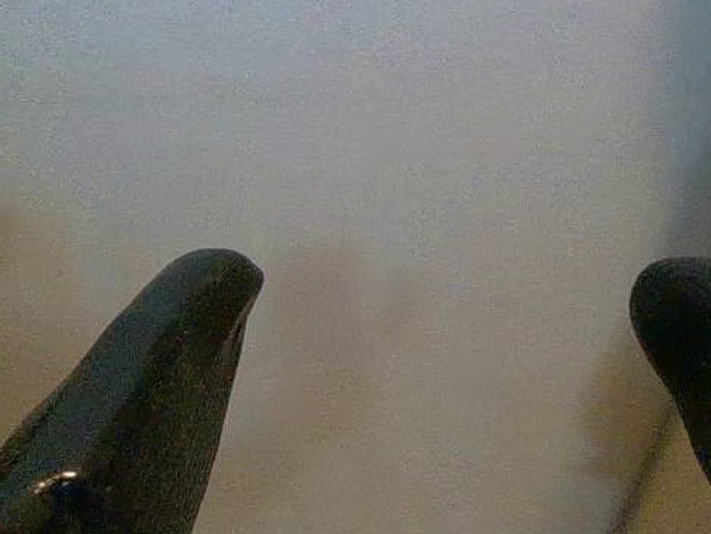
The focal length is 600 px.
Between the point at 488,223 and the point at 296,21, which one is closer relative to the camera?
the point at 296,21

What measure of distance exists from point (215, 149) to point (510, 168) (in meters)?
0.20

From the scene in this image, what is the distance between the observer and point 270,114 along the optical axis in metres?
0.38

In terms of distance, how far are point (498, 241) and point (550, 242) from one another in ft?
0.12

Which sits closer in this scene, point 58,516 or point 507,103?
point 58,516

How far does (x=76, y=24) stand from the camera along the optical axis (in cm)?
36.0

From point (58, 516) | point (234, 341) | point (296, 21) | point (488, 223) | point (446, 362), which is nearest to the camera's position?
point (58, 516)

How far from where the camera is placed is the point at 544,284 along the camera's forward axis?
0.45 metres

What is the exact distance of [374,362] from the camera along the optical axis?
0.51 m

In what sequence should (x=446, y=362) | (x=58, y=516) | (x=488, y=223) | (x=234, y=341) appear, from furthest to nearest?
(x=446, y=362)
(x=488, y=223)
(x=234, y=341)
(x=58, y=516)

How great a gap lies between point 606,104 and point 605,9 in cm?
5.8

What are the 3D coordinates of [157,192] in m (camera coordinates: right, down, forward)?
(-0.137, -0.052, 0.427)

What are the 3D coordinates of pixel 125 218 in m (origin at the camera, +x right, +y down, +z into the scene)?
(-0.165, -0.035, 0.444)

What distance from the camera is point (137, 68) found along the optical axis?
374mm

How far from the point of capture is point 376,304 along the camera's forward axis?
47.2 centimetres

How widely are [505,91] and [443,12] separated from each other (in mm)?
62

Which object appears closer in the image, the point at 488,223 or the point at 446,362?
the point at 488,223

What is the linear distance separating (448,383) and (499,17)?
1.003 feet

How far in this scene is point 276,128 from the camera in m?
0.39

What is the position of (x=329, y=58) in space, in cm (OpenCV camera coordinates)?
(-1.6, -12.5, 35.8)

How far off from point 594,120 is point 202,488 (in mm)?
347

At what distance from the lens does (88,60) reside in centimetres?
37.3

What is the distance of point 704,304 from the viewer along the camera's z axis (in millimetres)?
81
